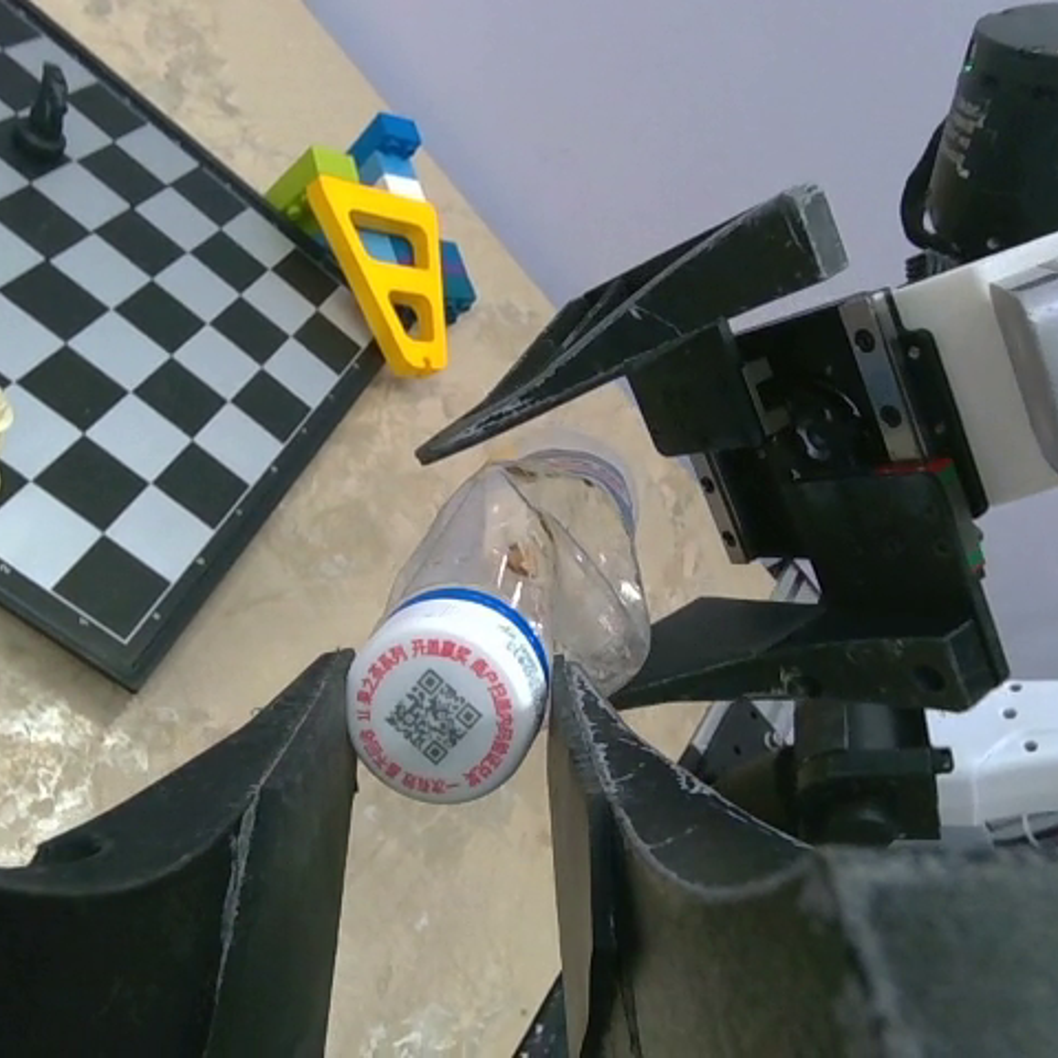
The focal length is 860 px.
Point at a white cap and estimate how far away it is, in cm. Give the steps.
Location: (446, 684)
Endpoints: (393, 785), (502, 604)
Size in pixels = √((502 - 393)² + (785 - 604)²) = 211 px
True size ≈ 3.2 cm
Depth = focal length · true size / size in pixels = 860 · 3.2 / 211 = 13.0 cm
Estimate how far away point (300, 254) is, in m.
0.533
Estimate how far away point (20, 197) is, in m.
0.422
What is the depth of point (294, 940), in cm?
9.7
